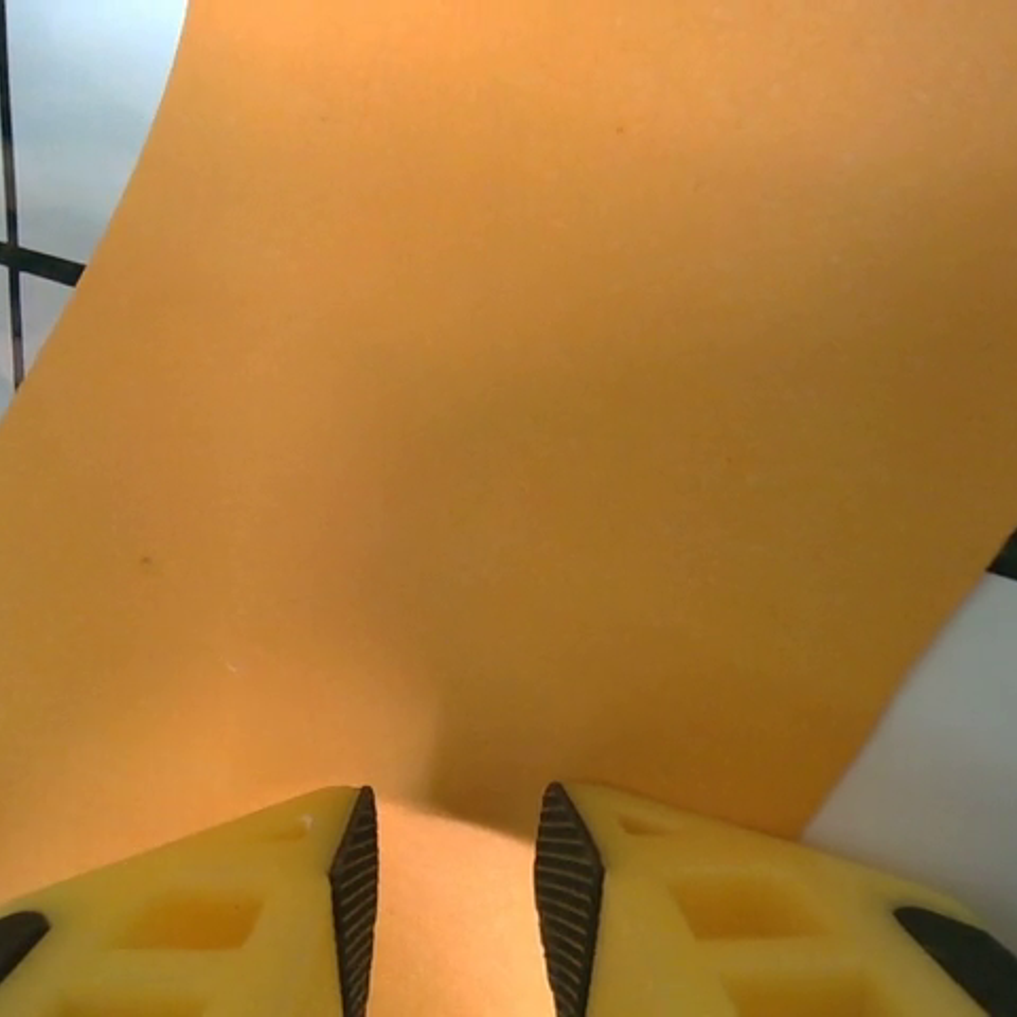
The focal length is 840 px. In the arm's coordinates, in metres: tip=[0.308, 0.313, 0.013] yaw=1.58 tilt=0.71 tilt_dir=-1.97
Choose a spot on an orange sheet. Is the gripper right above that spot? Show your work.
Orange sheet: at (545, 390)
Where the gripper would land: (485, 812)
Error right in the image ≈ 0.008 m
Error up in the image ≈ 0.048 m
Image right, in the arm's axes = (cos(yaw), sin(yaw)) = (cos(1.58), sin(1.58)) = (-0.009, 1.000)
Image up, in the arm's axes = (-sin(yaw), cos(yaw)) = (-1.000, -0.009)
Move = error right × image right + error up × image up = 0.008 × (-0.009, 1.000) + 0.048 × (-1.000, -0.009) = (-0.048, 0.008) m
New position = tip + move = (0.308, 0.313) + (-0.048, 0.008) = (0.260, 0.321) m
Length of the move = √((-0.048)² + 0.008²) = 0.049 m
Lined up (within 0.02 m)? 0.049 ≥ 0.02, so no
